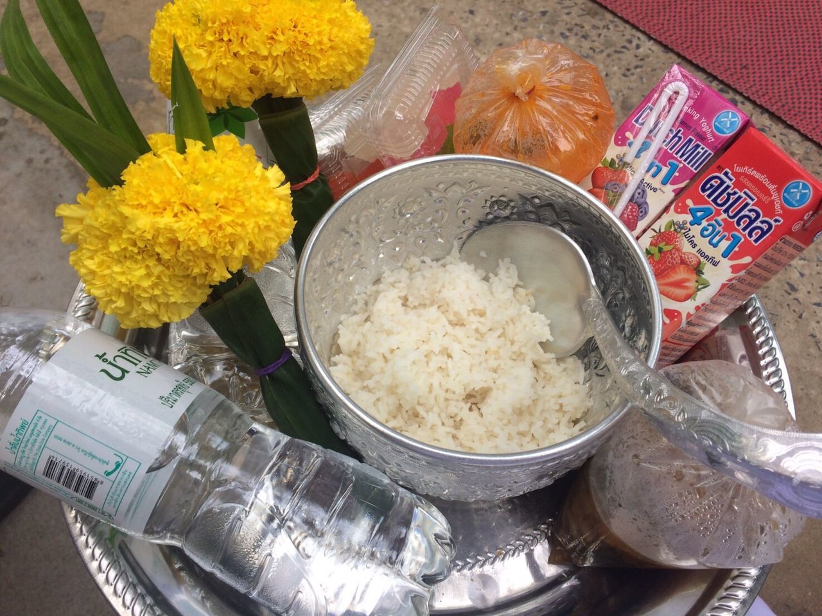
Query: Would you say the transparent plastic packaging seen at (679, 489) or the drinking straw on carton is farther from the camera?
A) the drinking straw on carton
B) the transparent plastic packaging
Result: A
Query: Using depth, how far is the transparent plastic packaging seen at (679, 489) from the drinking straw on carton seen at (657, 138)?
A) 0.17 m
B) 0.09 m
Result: A
